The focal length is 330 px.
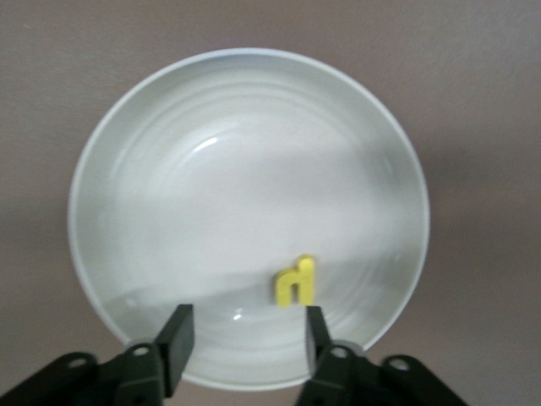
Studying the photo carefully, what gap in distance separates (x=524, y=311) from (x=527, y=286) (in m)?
0.019

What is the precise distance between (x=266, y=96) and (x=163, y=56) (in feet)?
0.207

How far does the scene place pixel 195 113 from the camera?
18.2 centimetres

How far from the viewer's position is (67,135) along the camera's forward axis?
0.631 ft

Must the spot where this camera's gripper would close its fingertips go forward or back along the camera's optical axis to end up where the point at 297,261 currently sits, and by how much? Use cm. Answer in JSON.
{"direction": "forward", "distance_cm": 4.4}

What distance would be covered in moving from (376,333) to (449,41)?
17.5 cm

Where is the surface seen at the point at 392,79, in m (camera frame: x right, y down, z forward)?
(0.069, -0.072, 0.187)

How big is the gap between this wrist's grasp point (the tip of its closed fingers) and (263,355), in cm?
6.5

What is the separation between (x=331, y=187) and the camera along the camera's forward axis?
0.641 feet

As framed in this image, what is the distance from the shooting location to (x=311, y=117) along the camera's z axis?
0.183 m

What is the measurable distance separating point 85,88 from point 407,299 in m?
0.223

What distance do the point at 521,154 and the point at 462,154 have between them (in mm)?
36

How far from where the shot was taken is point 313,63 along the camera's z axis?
160mm

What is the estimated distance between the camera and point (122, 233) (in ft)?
0.640

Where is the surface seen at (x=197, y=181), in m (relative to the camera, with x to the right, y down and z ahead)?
(-0.045, -0.014, 0.194)

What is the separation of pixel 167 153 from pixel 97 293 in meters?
0.090

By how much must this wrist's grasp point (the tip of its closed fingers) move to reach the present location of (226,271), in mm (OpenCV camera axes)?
(-19, -17, 44)

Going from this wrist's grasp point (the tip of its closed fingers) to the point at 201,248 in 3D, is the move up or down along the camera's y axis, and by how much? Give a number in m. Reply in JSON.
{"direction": "up", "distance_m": 0.032}

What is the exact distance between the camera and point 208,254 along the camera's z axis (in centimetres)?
20.5

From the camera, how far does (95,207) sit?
0.183m

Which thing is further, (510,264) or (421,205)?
(510,264)

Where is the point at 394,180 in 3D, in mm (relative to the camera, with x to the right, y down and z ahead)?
(68, -13, 183)

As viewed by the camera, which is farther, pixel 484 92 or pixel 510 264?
pixel 510 264

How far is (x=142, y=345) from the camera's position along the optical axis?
0.423ft
